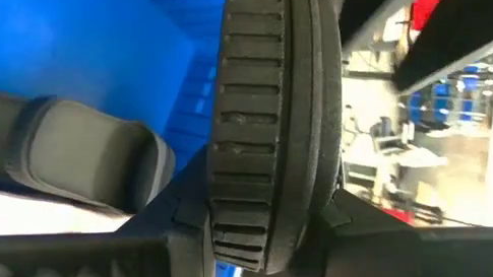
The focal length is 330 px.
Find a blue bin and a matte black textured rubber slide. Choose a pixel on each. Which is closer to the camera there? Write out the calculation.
Blue bin: pixel (33, 17), depth ≈ 38.6 cm
Matte black textured rubber slide: pixel (274, 109), depth ≈ 7.1 cm
Depths: 7.1 < 38.6
Closer to the camera: matte black textured rubber slide
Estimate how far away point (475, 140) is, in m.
4.327
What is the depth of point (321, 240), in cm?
6.5
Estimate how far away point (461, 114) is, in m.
4.515
